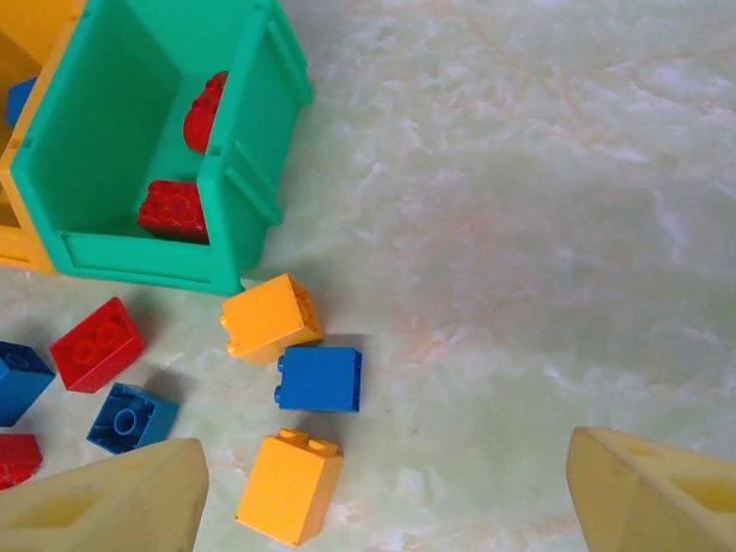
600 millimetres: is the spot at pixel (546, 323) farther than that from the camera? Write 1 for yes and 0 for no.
0

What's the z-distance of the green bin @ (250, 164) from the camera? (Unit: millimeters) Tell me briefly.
Maybe 239 millimetres.

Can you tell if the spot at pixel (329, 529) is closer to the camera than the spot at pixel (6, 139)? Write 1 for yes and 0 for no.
1

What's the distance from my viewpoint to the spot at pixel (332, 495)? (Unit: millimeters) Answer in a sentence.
It's 231 millimetres away.

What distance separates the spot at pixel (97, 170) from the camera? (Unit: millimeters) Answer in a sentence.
That's 283 millimetres.

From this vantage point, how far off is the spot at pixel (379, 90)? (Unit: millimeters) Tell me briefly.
About 306 millimetres.

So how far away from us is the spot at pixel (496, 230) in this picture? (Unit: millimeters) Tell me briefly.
About 257 millimetres from the camera.

